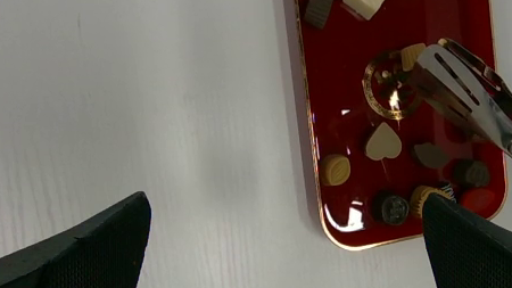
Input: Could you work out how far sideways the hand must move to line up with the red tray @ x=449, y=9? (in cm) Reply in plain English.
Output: 13.3 centimetres to the right to line up with the red tray.
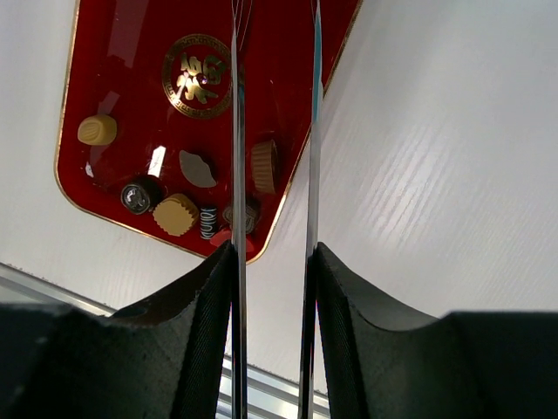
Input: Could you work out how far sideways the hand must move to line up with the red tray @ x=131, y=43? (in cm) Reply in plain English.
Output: 10.1 centimetres to the left to line up with the red tray.
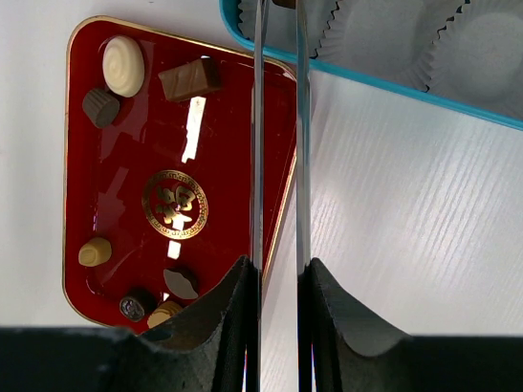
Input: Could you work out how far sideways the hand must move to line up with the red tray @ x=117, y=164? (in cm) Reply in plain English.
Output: 12.9 centimetres to the left to line up with the red tray.
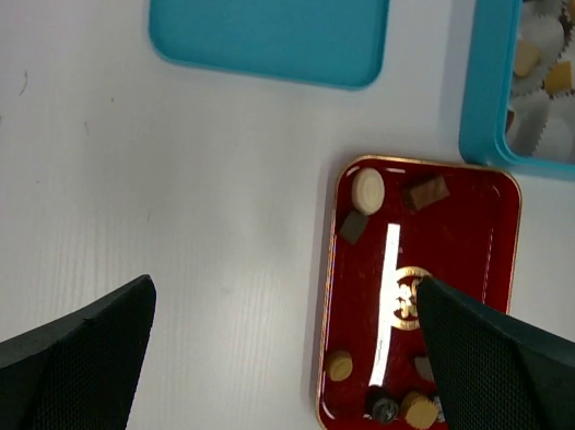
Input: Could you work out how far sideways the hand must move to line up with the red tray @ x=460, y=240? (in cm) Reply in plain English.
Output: 15.1 centimetres to the right to line up with the red tray.
